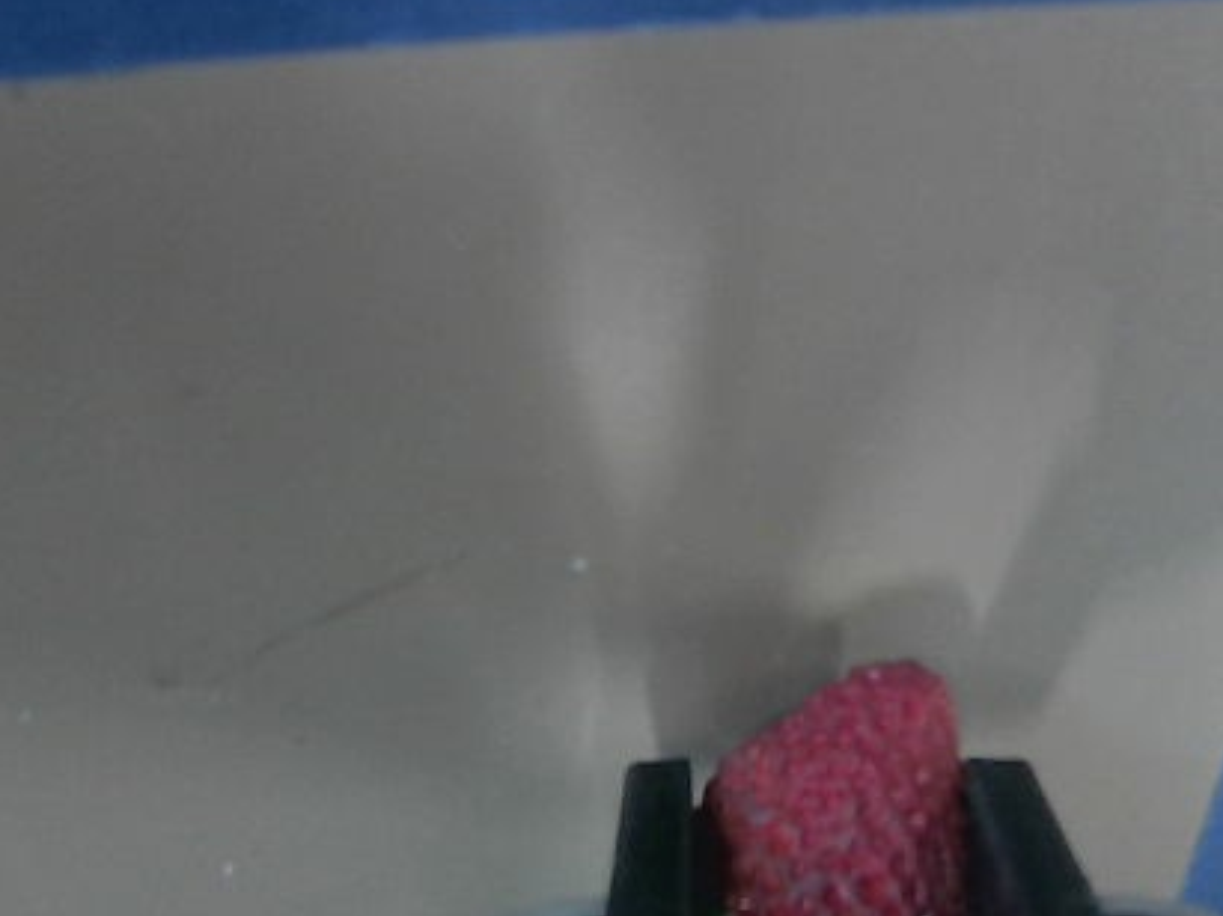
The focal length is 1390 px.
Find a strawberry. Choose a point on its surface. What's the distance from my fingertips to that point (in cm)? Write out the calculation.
Where the fingertips would meet: at (831, 846), depth ≈ 15.9 cm
Strawberry: at (837, 810), depth ≈ 13.5 cm
Ahead = object depth - fingertip depth = 13.5 - 15.9 = -2.4 cm
Right of the fingertips ≈ -0.1 cm
Down from the fingertips ≈ -0.9 cm
Straight-line distance = √(ahead² + right² + down²) = √((-2.4)² + (-0.1)² + (-0.9)²) = 2.6 cm
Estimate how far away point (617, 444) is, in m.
0.133
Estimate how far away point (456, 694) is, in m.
0.151
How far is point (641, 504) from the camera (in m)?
0.138
